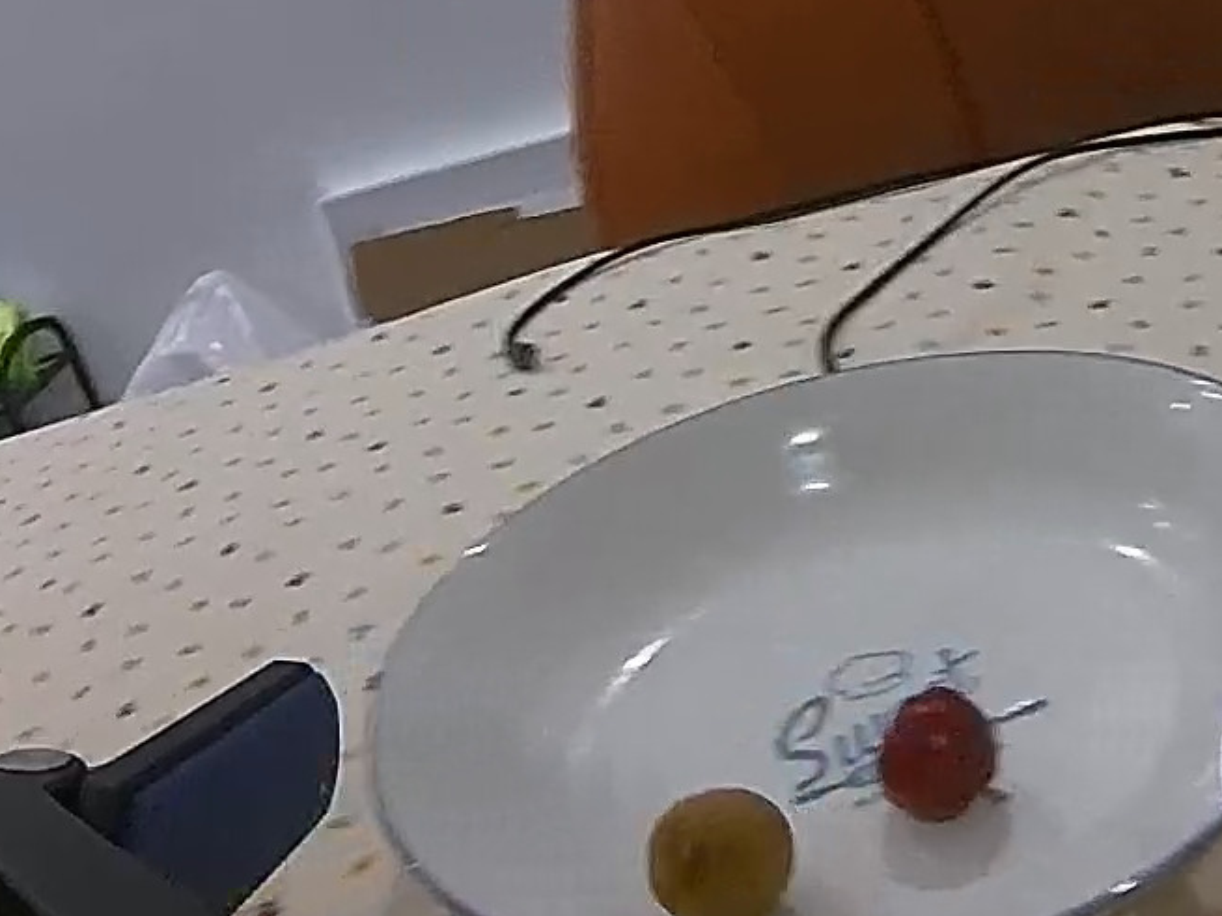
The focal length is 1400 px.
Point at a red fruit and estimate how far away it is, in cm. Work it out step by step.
Position in the image: (939, 750)
Opposite edges: (903, 810), (975, 703)
Size in pixels = √((975 - 903)² + (810 - 703)²) = 129 px
Actual size ≈ 2.4 cm
Distance from the camera = focal length · actual size / size in pixels = 1400 · 2.4 / 129 = 26.0 cm
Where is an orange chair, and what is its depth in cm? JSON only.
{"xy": [971, 0], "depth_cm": 76.8}
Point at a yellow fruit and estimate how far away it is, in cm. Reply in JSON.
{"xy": [722, 853], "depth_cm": 22.9}
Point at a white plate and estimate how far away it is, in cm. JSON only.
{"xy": [1200, 491], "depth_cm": 30.0}
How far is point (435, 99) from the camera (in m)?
1.77
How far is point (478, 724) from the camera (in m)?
0.29
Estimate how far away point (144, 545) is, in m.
0.47
